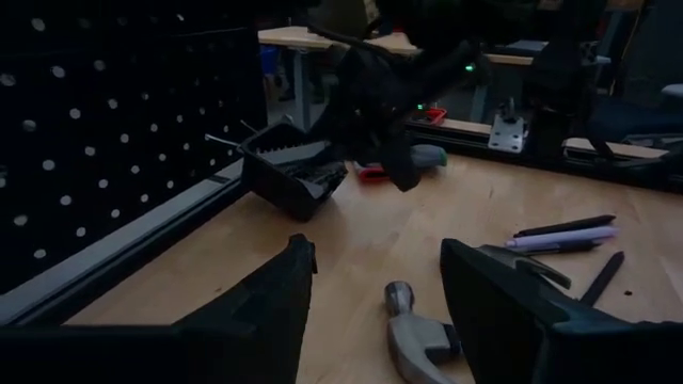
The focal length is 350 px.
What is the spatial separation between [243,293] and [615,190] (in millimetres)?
587

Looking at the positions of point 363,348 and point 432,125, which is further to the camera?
point 432,125

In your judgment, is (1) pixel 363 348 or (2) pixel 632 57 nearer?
(1) pixel 363 348

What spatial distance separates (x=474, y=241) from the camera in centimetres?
38.7

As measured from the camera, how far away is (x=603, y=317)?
0.202 feet

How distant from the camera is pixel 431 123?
0.702 m

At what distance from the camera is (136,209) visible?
34.5cm

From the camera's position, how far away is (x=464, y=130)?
0.632 metres

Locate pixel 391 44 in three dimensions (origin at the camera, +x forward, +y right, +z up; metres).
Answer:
(1.830, 0.251, 0.804)

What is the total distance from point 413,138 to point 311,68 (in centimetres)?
215.2

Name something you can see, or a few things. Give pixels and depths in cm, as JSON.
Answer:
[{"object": "small black box", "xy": [288, 175], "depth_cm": 38.6}]

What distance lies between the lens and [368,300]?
312mm

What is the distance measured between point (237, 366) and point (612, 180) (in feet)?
2.021

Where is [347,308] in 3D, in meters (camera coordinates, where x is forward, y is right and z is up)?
(0.303, 0.003, -0.099)

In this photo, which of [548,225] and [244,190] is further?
[244,190]

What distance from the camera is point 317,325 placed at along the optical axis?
0.939 feet

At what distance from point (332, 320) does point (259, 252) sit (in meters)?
0.120

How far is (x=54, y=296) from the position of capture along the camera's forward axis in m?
0.285
